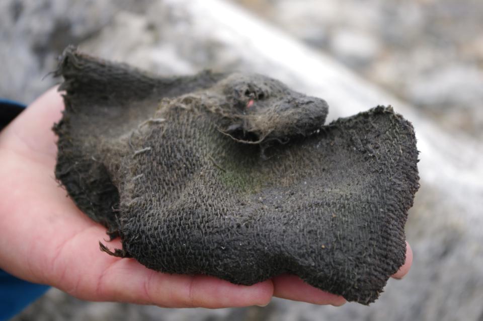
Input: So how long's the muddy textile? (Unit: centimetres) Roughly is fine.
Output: 15
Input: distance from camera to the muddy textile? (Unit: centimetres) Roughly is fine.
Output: 29
